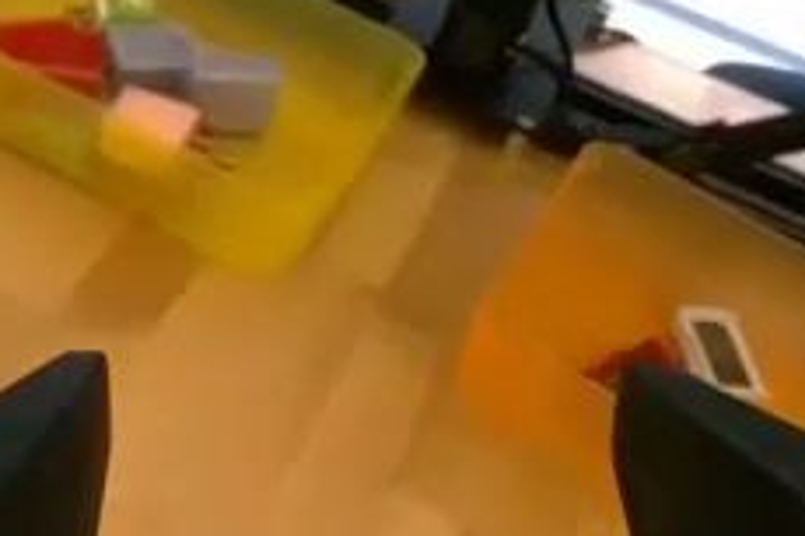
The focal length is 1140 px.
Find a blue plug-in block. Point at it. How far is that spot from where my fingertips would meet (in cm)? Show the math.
Where the fingertips would meet: pixel (356, 405), depth ≈ 11.0 cm
Blue plug-in block: pixel (236, 75), depth ≈ 67.9 cm
Ahead = object depth − fingertip depth = 67.9 − 11.0 = 56.9 cm
Right of the fingertips ≈ -1.9 cm
Down from the fingertips ≈ -9.8 cm
Total distance = √(ahead² + right² + down²) = √(56.9² + (-1.9)² + (-9.8)²) = 57.8 cm
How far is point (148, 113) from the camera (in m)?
0.620
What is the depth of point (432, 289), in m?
0.645
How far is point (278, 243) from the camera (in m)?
0.601
